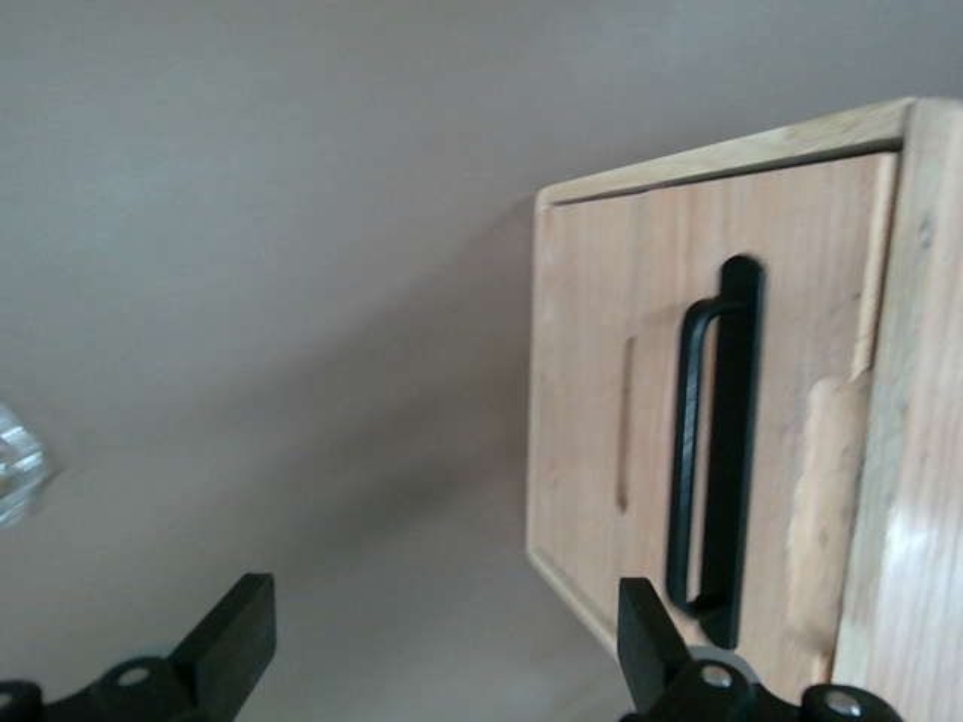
how much to nudge the hand left or right for the top drawer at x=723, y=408
Reply in plain English.
Answer: For the top drawer: 12.7 cm to the right.
What's the forward offset of the top drawer from the fingertips along the tool axis? Reply in plain English.
Answer: Approx. 12.0 cm.
Work out whether, in its camera frame, the gripper shifts up or down to point straight at the top drawer. Reply in plain English.
Answer: Camera frame says up.
